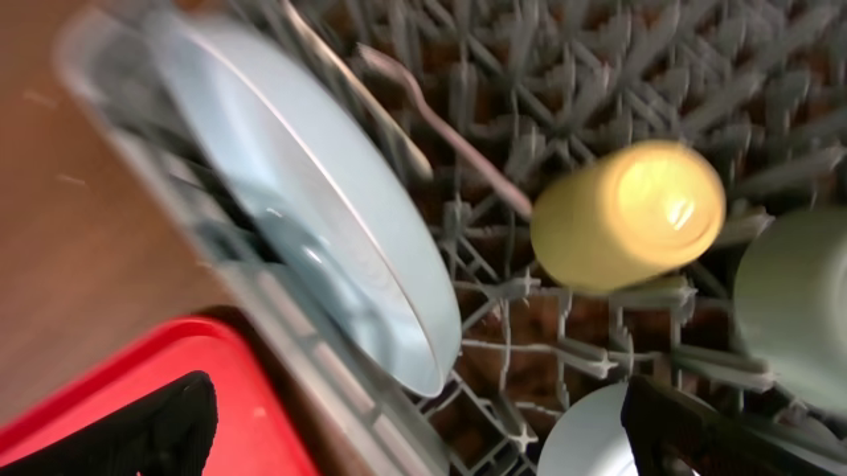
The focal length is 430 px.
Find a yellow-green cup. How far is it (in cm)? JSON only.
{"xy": [629, 217], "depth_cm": 18.7}
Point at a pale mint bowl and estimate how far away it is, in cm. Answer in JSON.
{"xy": [796, 304], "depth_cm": 21.0}
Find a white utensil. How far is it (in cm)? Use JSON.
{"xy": [438, 119], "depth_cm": 28.6}
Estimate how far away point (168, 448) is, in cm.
7.9
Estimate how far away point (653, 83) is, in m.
0.301
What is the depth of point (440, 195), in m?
0.304
